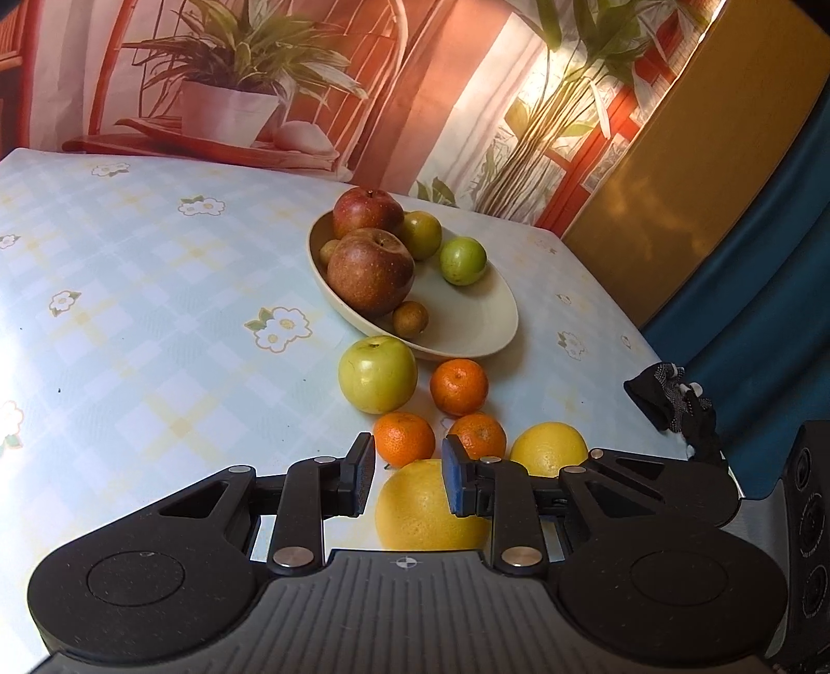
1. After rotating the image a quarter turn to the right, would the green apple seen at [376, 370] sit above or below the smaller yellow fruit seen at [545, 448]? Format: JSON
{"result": "above"}
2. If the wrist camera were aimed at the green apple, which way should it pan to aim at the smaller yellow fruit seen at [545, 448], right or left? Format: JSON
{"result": "right"}
